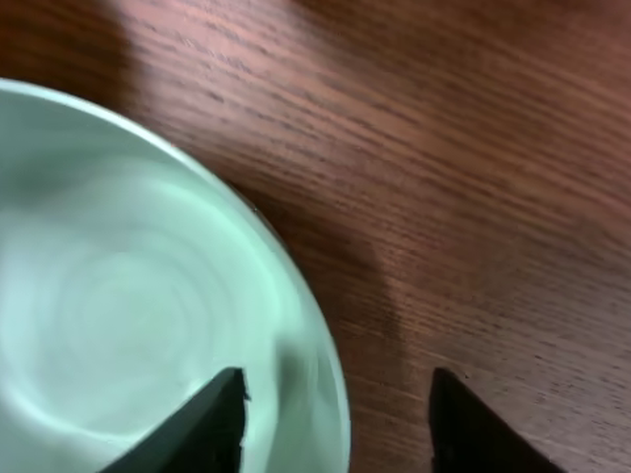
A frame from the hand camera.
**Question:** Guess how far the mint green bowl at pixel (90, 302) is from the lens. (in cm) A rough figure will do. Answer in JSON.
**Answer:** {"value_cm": 12}

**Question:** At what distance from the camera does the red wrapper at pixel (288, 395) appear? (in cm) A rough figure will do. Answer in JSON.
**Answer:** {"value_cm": null}

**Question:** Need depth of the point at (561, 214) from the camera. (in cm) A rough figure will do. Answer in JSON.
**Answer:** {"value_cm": 11}

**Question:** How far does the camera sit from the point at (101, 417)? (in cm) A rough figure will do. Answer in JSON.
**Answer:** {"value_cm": 13}

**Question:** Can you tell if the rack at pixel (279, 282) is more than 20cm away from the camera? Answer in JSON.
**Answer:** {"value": null}

